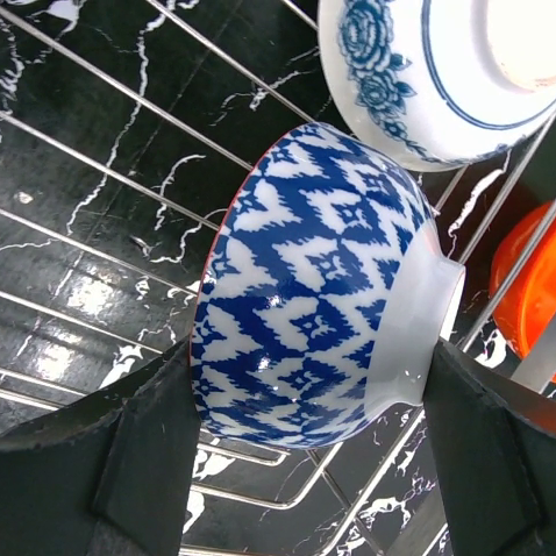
The width of the blue zigzag bowl @ (315, 279) is 6.6 cm.
